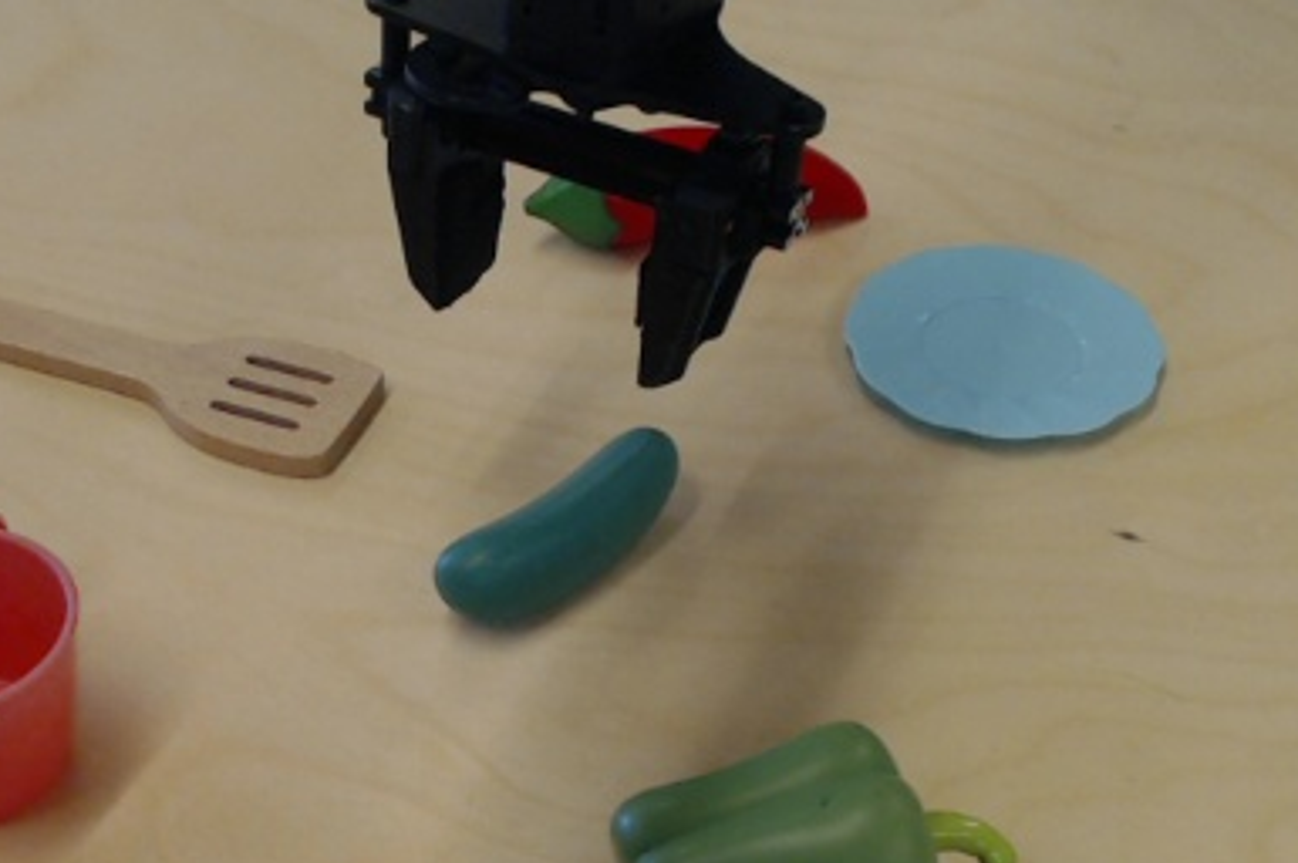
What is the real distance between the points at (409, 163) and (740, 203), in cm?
7.4
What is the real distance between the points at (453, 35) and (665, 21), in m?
0.043
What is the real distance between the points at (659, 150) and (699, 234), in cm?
2.5
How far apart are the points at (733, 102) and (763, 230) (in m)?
0.026
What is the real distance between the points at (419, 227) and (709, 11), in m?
0.076
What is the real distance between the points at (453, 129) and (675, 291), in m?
0.060
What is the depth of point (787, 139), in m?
0.395
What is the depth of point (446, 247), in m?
0.456
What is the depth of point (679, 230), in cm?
41.1
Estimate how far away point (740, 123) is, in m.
0.396
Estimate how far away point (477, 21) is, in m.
0.423
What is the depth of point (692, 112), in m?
0.399
